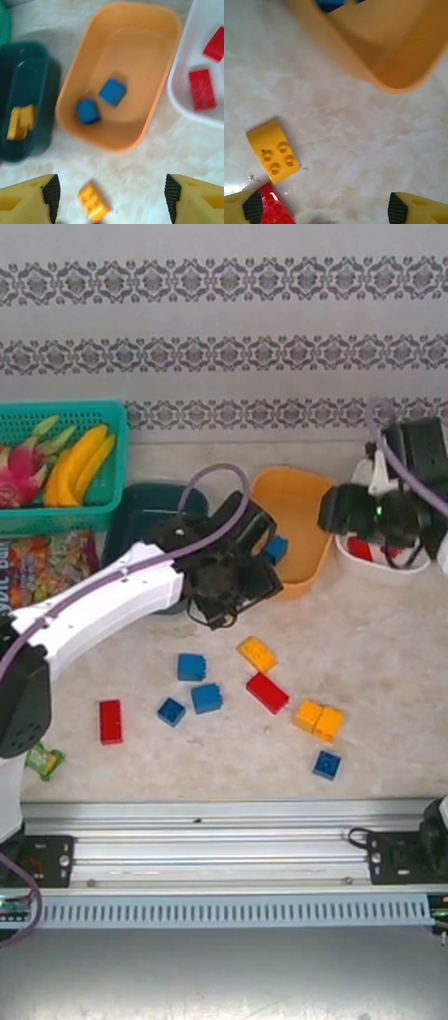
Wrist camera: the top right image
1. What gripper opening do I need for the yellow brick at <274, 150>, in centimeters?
3.1
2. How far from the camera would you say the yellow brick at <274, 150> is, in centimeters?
19.5
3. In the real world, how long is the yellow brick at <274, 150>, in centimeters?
6.0
